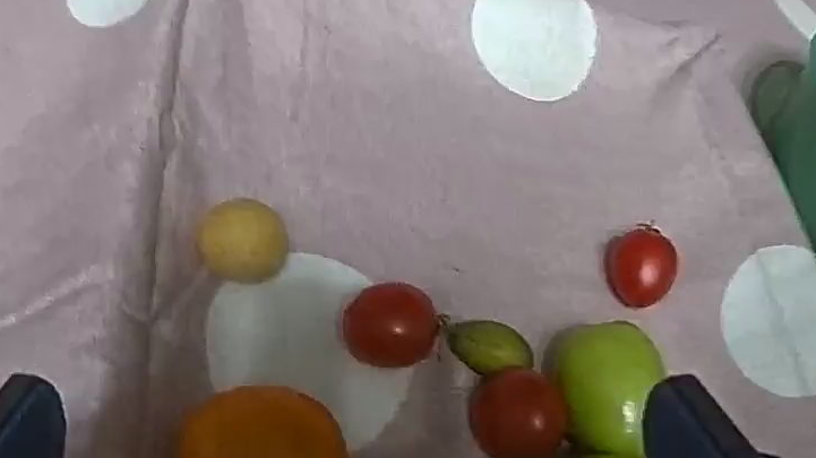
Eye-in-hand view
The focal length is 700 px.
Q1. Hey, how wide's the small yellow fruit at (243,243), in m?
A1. 0.029 meters

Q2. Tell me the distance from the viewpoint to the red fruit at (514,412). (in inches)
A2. 7.8 inches

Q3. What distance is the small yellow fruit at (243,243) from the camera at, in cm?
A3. 21.3 centimeters

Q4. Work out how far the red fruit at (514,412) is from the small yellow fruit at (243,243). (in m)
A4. 0.098 meters

